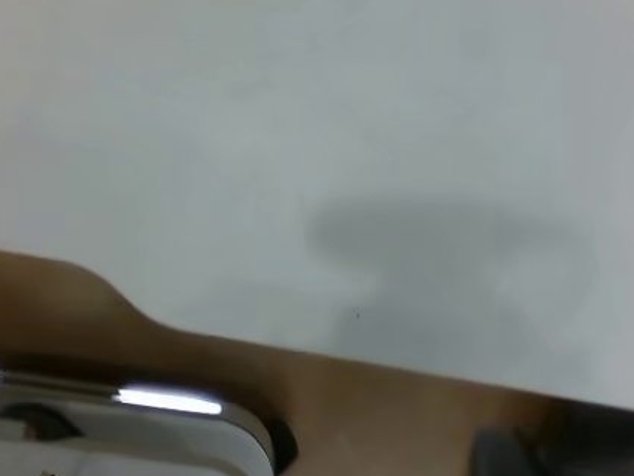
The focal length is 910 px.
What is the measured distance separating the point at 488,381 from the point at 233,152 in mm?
179

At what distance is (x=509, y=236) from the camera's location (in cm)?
47.5

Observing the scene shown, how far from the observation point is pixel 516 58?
1.551 feet

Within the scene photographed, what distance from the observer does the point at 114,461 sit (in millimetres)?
704

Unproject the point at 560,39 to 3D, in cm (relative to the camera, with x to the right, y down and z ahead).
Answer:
(12.5, -10.2, 47.3)

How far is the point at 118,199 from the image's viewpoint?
46.8 cm

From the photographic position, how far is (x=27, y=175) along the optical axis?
1.528ft

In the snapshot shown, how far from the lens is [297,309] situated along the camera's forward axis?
47.2 centimetres

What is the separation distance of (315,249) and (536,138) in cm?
12.8

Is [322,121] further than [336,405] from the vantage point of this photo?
No

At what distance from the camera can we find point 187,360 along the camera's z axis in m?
1.140

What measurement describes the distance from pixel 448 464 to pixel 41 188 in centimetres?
82.0

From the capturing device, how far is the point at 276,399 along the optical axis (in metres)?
1.147

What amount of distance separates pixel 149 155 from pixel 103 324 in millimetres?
705

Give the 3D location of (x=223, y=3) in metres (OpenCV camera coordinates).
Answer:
(-0.048, -0.120, 0.466)

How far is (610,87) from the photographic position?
1.558 feet

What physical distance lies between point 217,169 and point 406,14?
0.414ft

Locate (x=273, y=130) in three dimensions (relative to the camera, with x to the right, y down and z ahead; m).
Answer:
(-0.022, -0.056, 0.469)

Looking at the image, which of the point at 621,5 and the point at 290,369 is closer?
the point at 621,5

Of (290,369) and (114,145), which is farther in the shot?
(290,369)

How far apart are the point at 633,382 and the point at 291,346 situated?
0.179 meters
